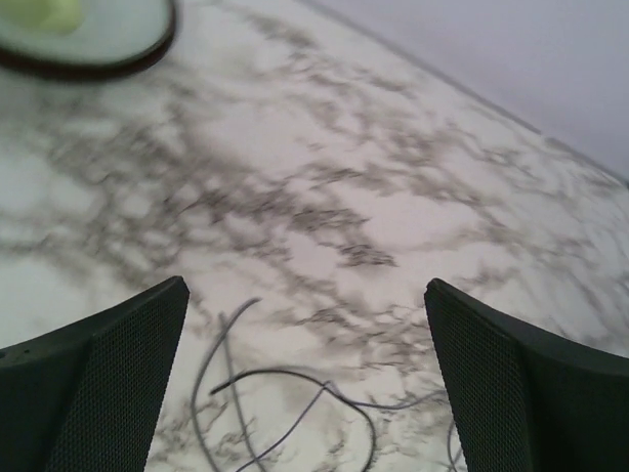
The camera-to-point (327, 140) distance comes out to 44 centimetres.
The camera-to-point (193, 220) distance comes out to 33 centimetres.
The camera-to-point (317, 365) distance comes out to 34 centimetres.
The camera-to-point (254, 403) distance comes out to 30 centimetres.
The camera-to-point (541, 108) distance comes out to 68 centimetres.
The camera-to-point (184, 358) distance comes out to 29 centimetres.
